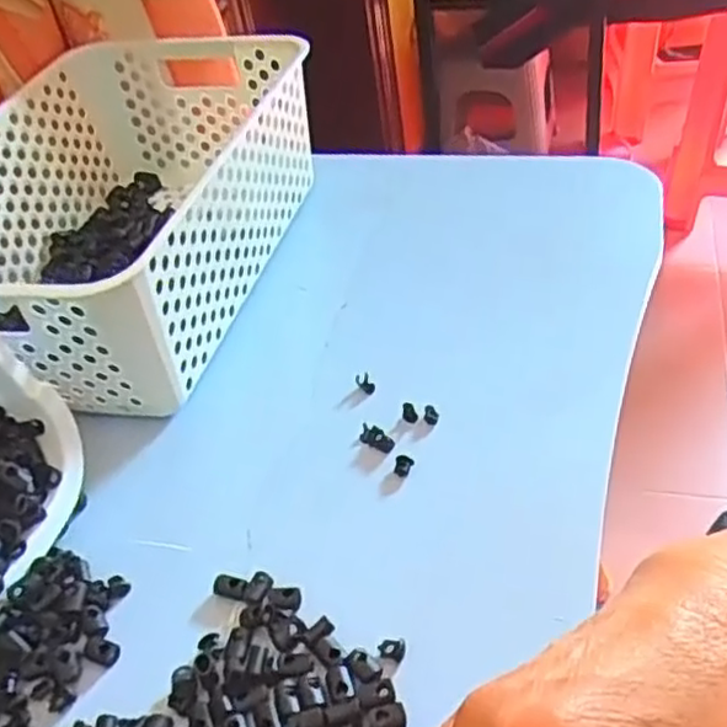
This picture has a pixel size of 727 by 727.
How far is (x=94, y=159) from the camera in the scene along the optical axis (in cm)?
64.7

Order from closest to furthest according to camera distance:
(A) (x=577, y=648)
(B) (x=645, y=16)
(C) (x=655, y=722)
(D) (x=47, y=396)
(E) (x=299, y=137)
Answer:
(C) (x=655, y=722) → (A) (x=577, y=648) → (D) (x=47, y=396) → (E) (x=299, y=137) → (B) (x=645, y=16)

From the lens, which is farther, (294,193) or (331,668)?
(294,193)

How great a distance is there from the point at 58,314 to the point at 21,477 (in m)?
0.084

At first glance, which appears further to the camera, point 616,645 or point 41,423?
point 41,423

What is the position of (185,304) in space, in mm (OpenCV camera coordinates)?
(-101, -34, 459)

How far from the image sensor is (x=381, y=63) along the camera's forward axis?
167.0cm

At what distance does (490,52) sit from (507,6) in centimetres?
15.6

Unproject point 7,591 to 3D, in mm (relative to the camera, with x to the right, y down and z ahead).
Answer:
(-166, 106, 383)

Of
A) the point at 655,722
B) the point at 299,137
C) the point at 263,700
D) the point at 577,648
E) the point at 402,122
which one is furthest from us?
the point at 402,122

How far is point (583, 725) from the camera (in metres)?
0.193

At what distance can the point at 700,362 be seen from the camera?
1.564 m

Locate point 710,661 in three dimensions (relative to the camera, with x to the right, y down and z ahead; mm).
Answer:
(94, 81, 212)

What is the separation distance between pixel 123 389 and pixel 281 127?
0.708 feet

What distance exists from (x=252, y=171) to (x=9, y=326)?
0.178 m

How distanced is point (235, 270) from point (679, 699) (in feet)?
1.256

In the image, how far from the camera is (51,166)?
23.82 inches

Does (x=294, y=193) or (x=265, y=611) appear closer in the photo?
(x=265, y=611)

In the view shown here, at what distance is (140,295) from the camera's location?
0.412 m

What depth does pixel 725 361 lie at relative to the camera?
1.566m

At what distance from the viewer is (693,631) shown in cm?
22.0

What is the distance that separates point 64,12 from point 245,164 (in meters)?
0.237

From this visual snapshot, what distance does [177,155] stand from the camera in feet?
2.194
